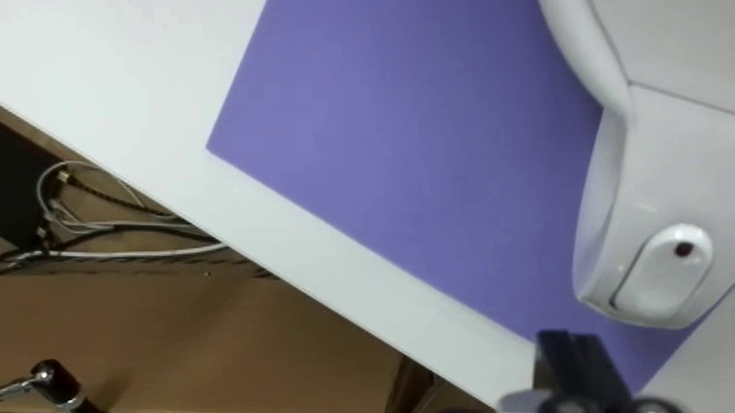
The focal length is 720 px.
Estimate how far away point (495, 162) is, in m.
0.344
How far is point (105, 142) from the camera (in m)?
0.368
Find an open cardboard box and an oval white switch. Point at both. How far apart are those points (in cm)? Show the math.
Open cardboard box: pixel (143, 338), depth ≈ 86.7 cm
Oval white switch: pixel (663, 275), depth ≈ 17.3 cm
Offset in the image plane ≈ 41.4 cm
Depth offset = 86.7 - 17.3 = 69.4 cm
Distance = √(offset in the image plane² + depth offset²) = √(41.4² + 69.4²) = 80.8 cm
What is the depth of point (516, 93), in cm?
32.9
